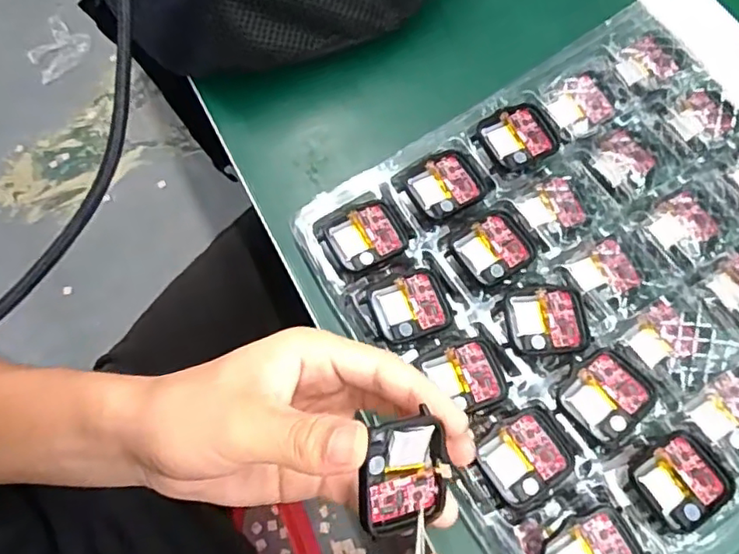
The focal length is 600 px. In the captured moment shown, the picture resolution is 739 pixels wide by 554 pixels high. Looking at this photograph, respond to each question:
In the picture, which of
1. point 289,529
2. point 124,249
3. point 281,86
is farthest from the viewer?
point 124,249

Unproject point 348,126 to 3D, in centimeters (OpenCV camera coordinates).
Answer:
(-1.4, -10.4, 41.5)

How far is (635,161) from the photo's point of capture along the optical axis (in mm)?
361

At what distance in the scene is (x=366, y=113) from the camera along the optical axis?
1.378 feet

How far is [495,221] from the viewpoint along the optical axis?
34.7 cm

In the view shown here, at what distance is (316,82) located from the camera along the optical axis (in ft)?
1.349

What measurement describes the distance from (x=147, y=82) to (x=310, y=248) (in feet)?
3.633

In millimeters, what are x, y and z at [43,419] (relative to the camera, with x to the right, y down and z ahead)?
(-160, 70, 296)

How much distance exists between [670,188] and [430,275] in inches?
5.90

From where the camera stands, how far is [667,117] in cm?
36.8

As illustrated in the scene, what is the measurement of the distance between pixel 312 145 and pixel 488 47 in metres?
0.153

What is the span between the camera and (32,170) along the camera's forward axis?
123.5cm

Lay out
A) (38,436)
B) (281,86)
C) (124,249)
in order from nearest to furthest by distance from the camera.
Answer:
(38,436), (281,86), (124,249)

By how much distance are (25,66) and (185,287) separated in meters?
1.061

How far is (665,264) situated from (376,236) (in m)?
0.163

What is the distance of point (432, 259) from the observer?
1.137 feet

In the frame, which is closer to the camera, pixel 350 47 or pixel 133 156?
pixel 350 47

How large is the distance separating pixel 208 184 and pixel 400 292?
1.016 meters

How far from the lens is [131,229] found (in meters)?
1.233

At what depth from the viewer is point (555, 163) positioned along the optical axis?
36.5 cm

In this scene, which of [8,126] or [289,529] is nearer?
[289,529]

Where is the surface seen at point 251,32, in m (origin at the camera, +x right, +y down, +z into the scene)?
(-0.076, -0.158, 0.389)

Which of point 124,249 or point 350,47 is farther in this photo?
point 124,249
